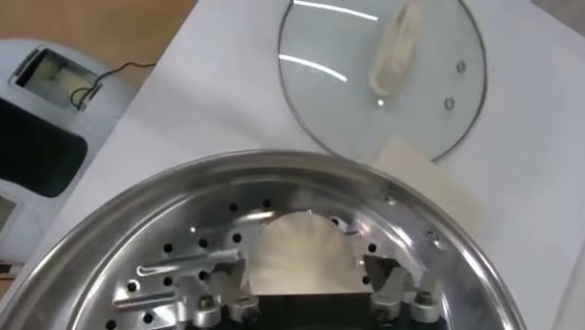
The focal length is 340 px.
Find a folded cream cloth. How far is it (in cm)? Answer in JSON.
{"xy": [427, 184], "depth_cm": 42.5}
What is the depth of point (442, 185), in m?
0.429
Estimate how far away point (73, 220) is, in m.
0.362
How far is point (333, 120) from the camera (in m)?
0.418
